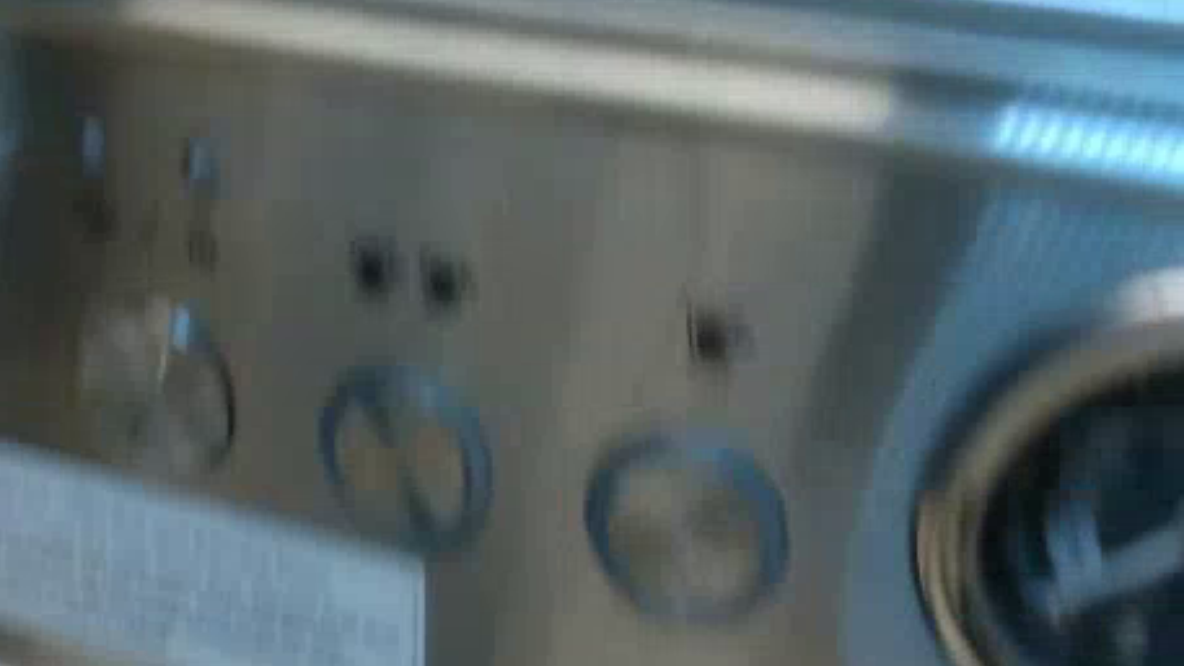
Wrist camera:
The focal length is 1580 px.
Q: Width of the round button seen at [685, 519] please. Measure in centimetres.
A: roughly 1.9 centimetres
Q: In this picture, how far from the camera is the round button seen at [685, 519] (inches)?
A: roughly 6.0 inches
